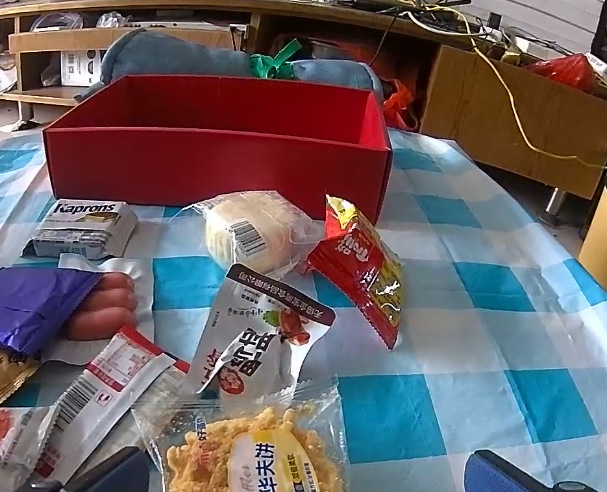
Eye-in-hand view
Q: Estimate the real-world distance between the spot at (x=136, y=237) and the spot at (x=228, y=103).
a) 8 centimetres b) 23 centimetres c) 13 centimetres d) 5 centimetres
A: b)
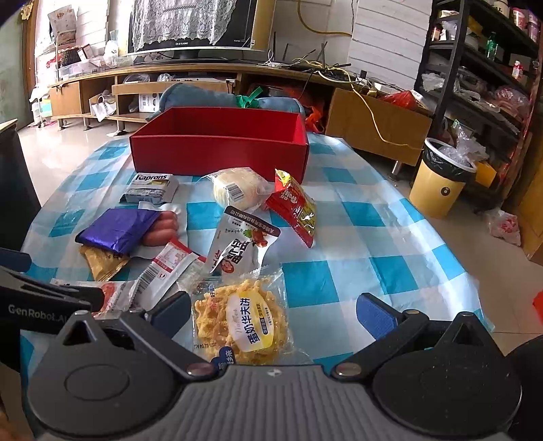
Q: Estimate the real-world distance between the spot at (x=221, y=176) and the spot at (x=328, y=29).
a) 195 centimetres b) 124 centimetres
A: b)
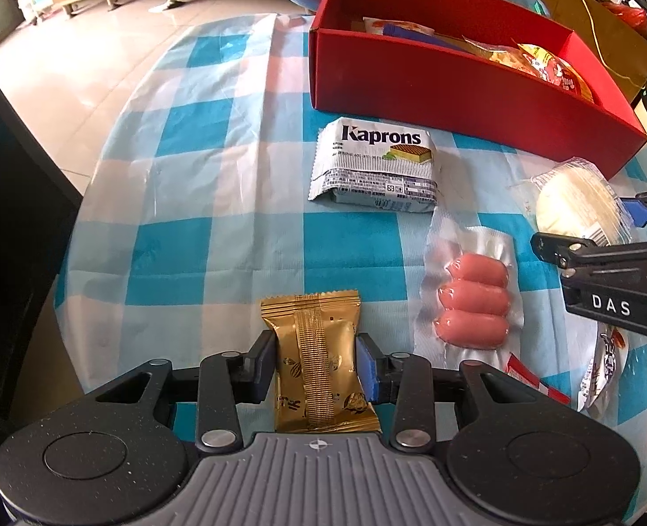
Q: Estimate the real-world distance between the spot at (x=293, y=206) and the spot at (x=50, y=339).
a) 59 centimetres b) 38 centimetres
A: b)
